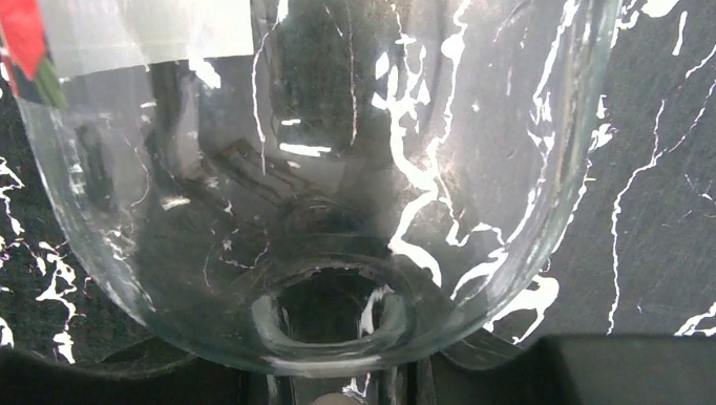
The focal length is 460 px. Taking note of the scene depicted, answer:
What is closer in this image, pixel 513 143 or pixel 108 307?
pixel 513 143

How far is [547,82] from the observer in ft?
0.420

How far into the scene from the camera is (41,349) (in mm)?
157

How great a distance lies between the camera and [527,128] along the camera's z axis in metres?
0.131

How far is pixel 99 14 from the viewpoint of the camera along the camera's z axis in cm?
10.7

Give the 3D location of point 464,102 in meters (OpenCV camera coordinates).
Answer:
(0.029, -0.027, 0.123)

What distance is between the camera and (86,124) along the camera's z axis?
0.375 feet

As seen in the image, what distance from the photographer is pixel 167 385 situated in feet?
0.192

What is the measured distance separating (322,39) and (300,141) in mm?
26

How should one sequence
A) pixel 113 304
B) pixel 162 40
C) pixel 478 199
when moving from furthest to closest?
pixel 113 304 → pixel 478 199 → pixel 162 40

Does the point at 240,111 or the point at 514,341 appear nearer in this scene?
the point at 240,111

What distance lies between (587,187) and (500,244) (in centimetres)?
3.6

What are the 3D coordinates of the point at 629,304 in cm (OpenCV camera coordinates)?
(10.1, 3.8, 16.7)

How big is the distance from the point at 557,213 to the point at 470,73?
58mm

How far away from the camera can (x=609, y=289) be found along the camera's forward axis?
163mm

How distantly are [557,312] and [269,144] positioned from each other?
0.121 meters

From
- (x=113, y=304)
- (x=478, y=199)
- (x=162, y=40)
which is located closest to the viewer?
(x=162, y=40)

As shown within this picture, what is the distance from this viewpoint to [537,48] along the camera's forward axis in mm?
123

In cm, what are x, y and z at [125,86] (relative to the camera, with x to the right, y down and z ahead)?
(-5.7, -2.8, 11.1)

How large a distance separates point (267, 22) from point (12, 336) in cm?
13.9

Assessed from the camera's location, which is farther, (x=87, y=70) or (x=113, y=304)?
(x=113, y=304)

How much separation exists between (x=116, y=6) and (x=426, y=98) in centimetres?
7.8

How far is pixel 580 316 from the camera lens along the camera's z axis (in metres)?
0.167
